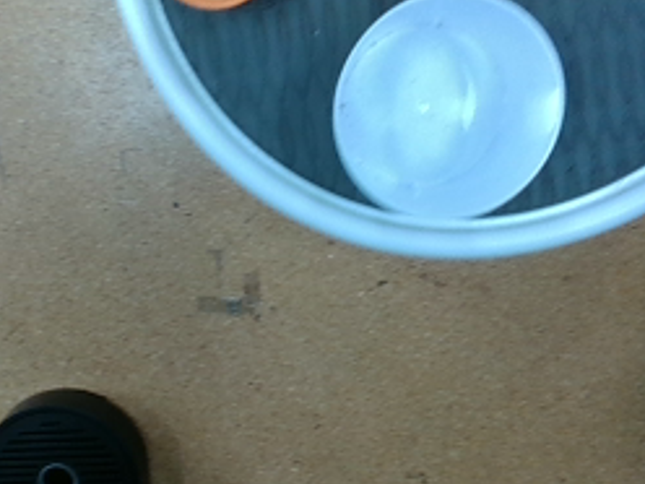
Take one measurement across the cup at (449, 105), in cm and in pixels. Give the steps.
Physical span ≈ 7.5 cm
Opposite edges: (366, 195), (532, 16)
Span in the image = √((532 − 366)² + (195 − 16)²) = 244 px
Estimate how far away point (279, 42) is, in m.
0.34
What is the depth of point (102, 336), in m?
0.57
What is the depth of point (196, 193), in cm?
53.8
